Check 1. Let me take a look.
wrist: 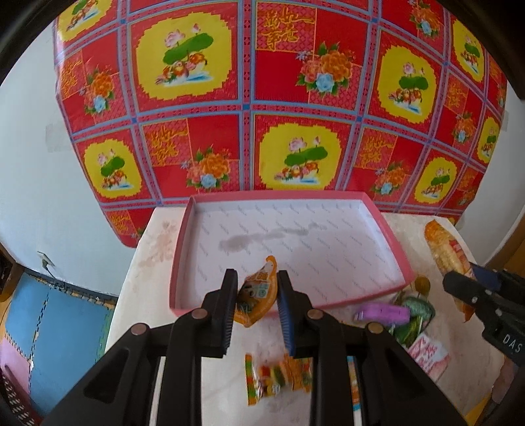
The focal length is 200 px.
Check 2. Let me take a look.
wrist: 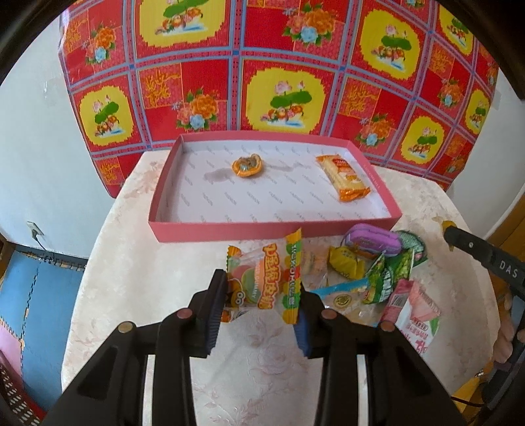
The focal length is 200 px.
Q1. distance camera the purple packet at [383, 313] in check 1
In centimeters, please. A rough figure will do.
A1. 15 cm

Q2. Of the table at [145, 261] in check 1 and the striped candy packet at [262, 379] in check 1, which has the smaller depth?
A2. the striped candy packet

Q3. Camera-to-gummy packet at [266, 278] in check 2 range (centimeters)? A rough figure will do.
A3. 10 cm

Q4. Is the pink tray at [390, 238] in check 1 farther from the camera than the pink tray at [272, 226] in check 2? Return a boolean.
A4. true

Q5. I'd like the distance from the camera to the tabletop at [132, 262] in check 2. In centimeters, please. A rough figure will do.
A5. 17 cm

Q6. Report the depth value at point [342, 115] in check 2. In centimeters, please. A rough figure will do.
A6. 26 cm

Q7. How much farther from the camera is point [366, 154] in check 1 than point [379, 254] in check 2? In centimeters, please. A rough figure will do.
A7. 8 cm

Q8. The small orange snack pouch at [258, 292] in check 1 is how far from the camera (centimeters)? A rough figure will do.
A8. 11 cm

